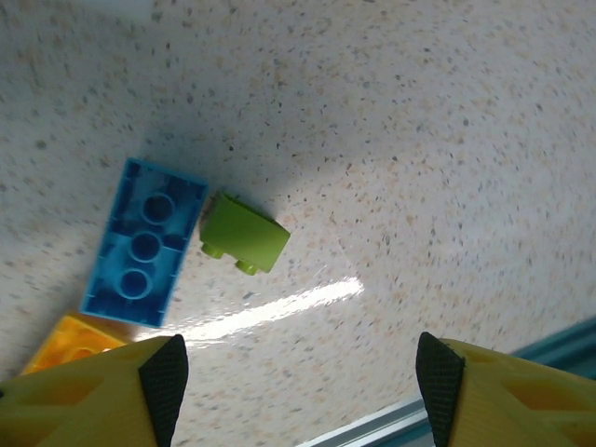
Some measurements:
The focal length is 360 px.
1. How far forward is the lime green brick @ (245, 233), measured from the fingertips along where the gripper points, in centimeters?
5.8 centimeters
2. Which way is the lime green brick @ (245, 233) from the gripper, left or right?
left
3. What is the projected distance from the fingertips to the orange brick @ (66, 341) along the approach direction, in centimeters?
3.8 centimeters
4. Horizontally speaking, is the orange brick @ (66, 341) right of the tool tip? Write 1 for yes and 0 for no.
0
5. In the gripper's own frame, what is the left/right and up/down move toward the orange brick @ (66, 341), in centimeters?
9.5 centimeters left / 3.5 centimeters down
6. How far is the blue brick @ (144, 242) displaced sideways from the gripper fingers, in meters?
0.064 meters left
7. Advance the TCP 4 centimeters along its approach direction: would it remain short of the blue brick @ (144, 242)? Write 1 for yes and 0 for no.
1
